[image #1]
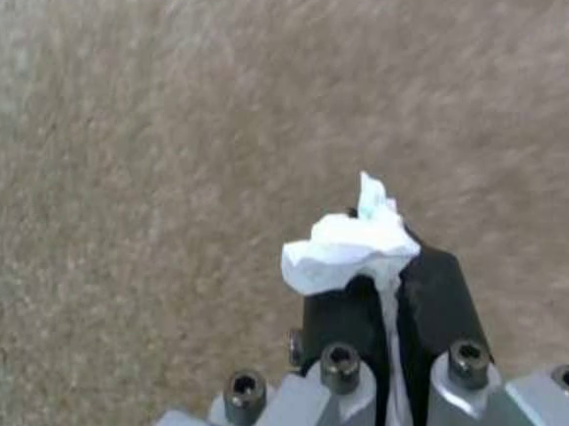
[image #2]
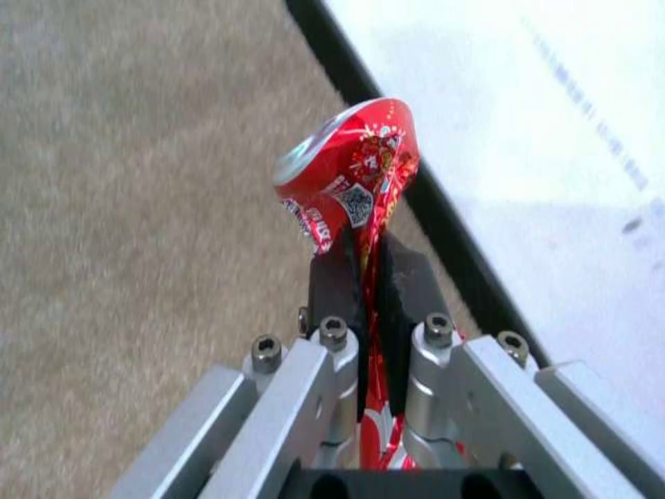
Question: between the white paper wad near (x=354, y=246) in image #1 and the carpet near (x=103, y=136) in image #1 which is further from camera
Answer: carpet

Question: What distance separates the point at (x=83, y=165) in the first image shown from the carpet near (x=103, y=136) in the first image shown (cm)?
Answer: 1.3

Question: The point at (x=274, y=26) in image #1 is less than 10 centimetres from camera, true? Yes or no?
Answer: no

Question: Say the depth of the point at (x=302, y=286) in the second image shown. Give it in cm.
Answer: 36.9

